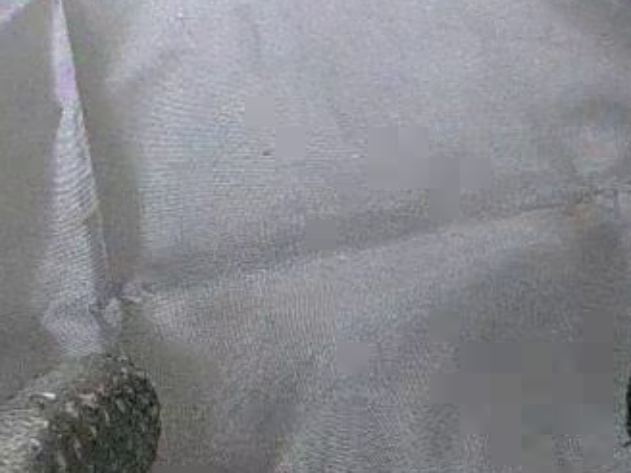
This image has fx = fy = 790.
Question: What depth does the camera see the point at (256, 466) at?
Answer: The depth is 162 millimetres.

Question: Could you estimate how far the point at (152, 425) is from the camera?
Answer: Roughly 101 millimetres.

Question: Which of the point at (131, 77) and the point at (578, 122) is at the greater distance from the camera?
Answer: My answer is the point at (131, 77).

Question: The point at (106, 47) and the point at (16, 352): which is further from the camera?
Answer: The point at (106, 47), by depth.

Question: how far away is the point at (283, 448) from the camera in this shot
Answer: Depth: 165 millimetres.

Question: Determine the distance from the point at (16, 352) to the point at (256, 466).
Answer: Looks like 69 millimetres.

